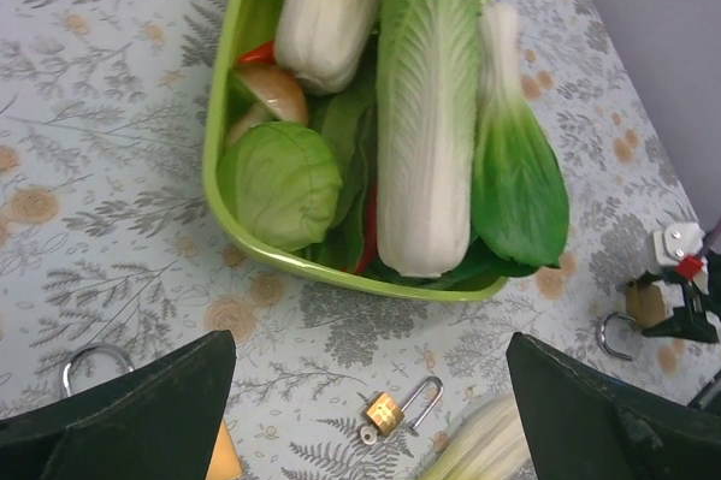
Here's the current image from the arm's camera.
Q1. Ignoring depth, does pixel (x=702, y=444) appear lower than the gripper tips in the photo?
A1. Yes.

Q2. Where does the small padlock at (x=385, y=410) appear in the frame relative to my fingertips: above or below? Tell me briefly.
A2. The small padlock at (x=385, y=410) appears below the fingertips in the frame.

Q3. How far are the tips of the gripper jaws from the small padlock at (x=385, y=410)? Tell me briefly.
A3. From the fingertips, the distance to the small padlock at (x=385, y=410) comes to 274 mm.

